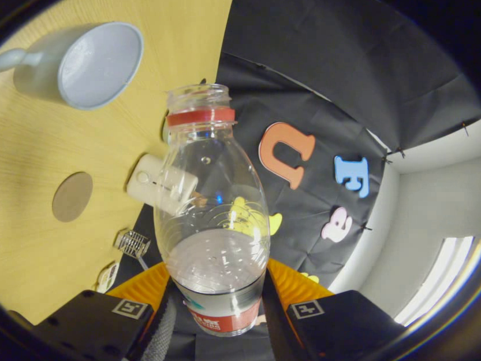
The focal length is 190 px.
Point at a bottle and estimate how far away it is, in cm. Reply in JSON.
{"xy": [211, 212], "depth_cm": 8.2}
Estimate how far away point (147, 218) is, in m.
0.760
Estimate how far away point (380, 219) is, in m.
1.209
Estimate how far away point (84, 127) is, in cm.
23.9
